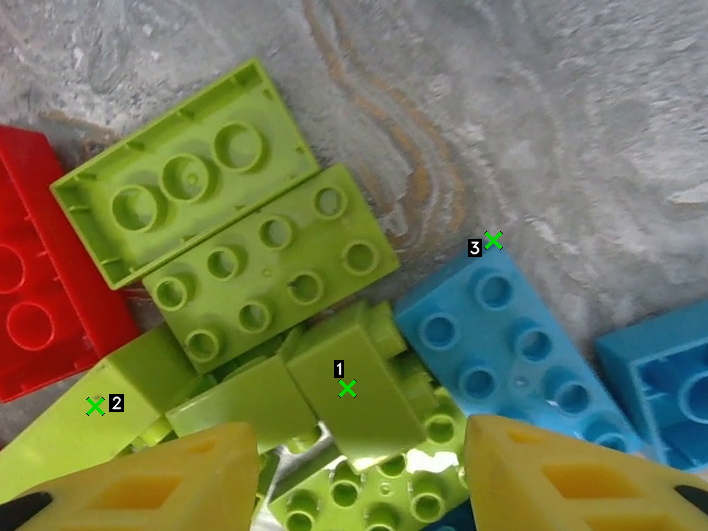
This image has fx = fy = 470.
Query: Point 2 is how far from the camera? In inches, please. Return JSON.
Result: {"estimate_in": 4.3}
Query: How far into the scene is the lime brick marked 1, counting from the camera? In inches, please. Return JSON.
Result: {"estimate_in": 4.1}
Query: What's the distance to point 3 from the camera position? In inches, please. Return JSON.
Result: {"estimate_in": 5.1}
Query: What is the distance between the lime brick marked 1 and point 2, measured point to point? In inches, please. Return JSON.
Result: {"estimate_in": 2.4}
